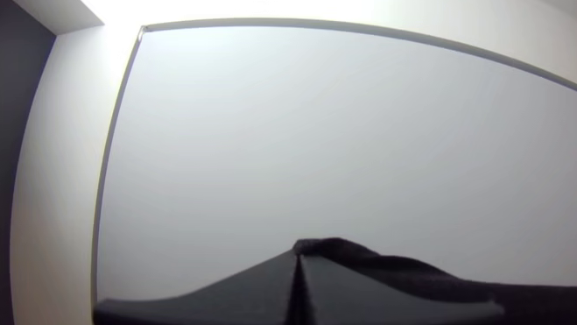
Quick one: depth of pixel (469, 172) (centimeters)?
Depth: 72.6 centimeters.
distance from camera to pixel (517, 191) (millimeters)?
I'd say 698 millimeters.
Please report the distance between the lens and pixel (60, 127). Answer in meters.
The depth is 0.892 meters.
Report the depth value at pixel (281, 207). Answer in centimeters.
About 75.6 centimeters.
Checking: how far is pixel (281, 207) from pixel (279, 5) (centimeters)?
Approximately 61.7 centimeters.
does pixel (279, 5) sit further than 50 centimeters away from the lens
yep
